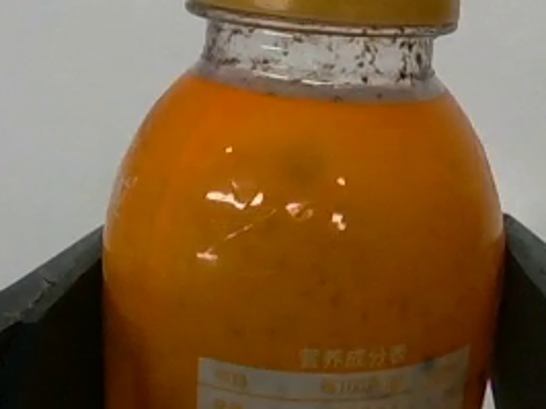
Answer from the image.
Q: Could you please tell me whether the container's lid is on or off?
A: The lid is on.
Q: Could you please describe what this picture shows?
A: The picture is a close-up of a clear bottle of orange liquid with dark specks near its neck, a yellowish cap and a label with Chinese text, set between two dark gripper jaws against a plain pale background.
Q: What's the camera depth reading for the squat orange bottle near <304, 333>? Give it in centimetres.
A: 10.1
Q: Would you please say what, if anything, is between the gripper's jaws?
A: A clear bottle of orange liquid is between the gripper's dark jaws.
Q: Which has the larger distance to the camera, the spot at <76, 233> or the spot at <423, 342>?
A: spot at <76, 233>
Q: Work out how far the spot at <331, 303> is from the camera's viewpoint. Give it in centimetres.
A: 10.0
Q: Tell me which of the spot at <278, 220> and the spot at <111, 350> sits nearer to the lens.
A: spot at <278, 220>
